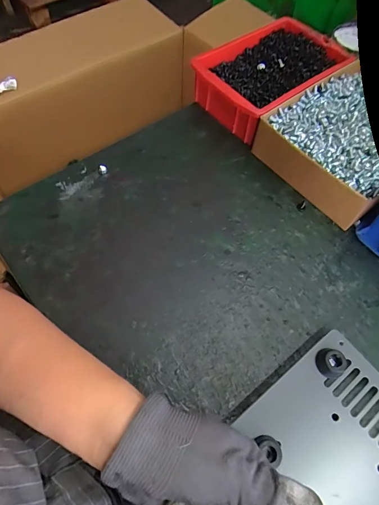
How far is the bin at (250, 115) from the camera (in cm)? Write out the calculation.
Edge pixels: (208, 113), (312, 28)
Physical size ≈ 18.9 cm
Apparent size = √((312 − 208)² + (113 − 28)²) = 134 px
Focal length ≈ 340 px
Depth = focal length × physical size ÷ apparent size = 340 × 18.9 ÷ 134 = 48.0 cm
